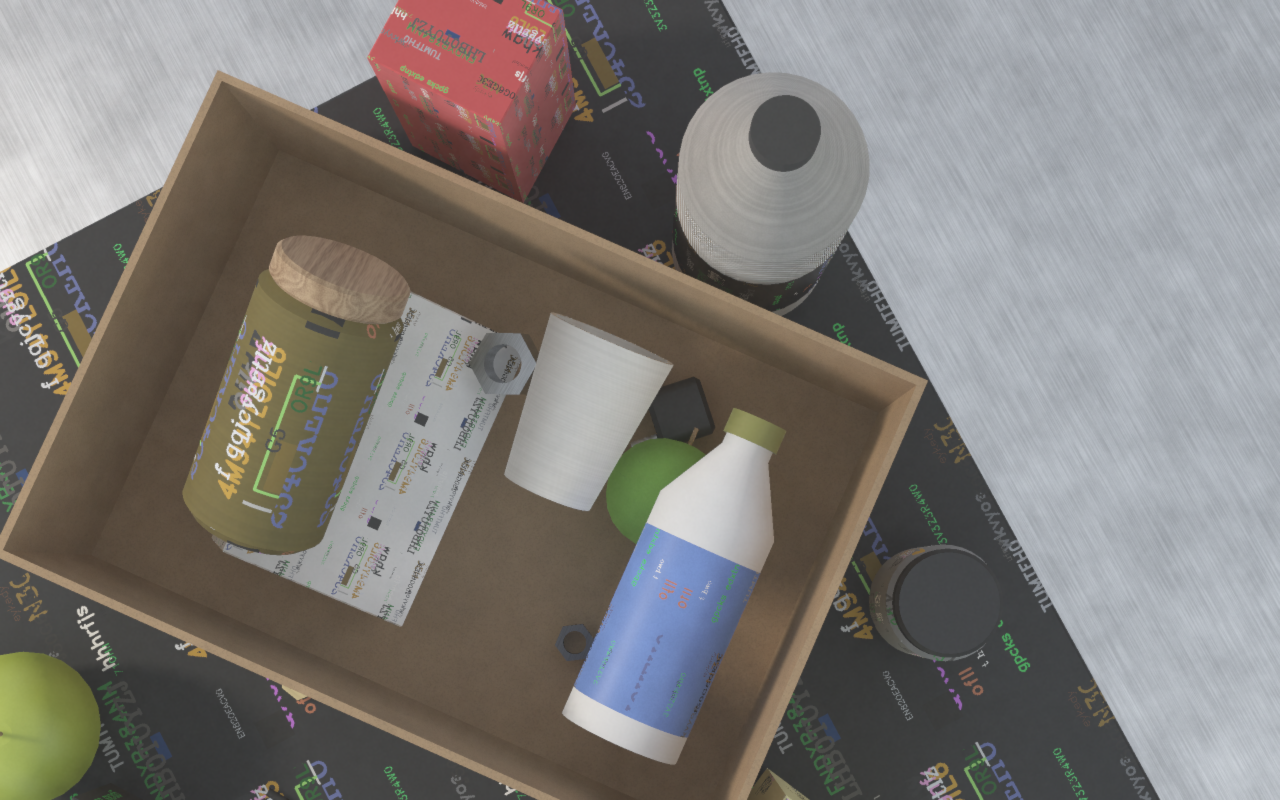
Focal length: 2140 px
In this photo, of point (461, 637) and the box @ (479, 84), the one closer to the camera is the box @ (479, 84).
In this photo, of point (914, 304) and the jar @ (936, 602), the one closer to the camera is the jar @ (936, 602).
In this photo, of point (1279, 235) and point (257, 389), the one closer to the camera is point (257, 389).
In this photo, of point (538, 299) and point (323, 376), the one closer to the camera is point (323, 376).
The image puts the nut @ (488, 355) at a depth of 112.5 cm.
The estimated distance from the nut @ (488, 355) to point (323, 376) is 13.4 cm.
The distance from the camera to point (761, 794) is 112.8 cm.
